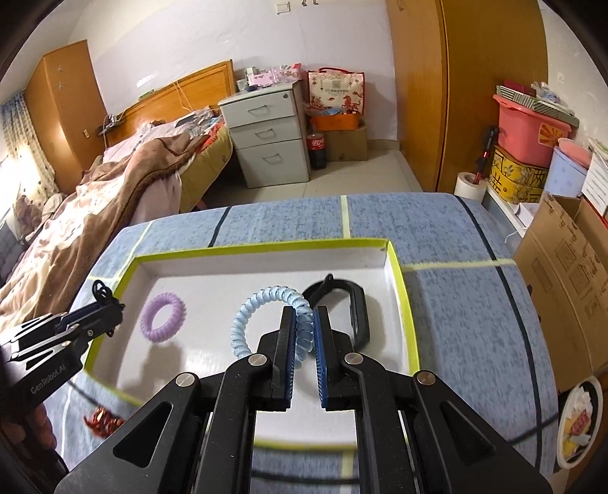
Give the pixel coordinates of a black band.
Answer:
[357,308]

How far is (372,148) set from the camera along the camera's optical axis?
150.3 cm

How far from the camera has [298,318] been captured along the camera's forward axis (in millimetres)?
122

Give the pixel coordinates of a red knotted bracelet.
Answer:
(101, 422)

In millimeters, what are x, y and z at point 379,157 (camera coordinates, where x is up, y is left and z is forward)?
(656, -516, 1412)

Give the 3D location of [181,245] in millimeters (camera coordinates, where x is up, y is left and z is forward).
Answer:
(13, 154, 271)

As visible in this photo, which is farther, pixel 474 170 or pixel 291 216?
pixel 474 170

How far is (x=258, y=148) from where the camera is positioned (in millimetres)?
1162

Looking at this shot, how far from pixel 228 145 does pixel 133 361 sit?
1196mm

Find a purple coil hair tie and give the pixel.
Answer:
(163, 317)

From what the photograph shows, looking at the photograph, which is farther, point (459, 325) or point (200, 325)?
point (200, 325)

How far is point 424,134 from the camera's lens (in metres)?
0.855

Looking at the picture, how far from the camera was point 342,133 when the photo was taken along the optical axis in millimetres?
1270

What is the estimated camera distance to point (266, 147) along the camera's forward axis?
1.153 metres

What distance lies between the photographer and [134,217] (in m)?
0.562

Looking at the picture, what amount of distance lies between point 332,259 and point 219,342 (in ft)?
0.384

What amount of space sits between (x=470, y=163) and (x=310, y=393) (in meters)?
0.996

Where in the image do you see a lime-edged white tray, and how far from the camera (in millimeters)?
[266,258], 205 millimeters

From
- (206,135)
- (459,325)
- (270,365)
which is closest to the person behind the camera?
(270,365)

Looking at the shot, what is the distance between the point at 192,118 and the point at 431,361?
1593 mm

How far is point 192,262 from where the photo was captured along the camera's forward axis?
218mm

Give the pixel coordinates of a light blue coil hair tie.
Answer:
(266, 308)
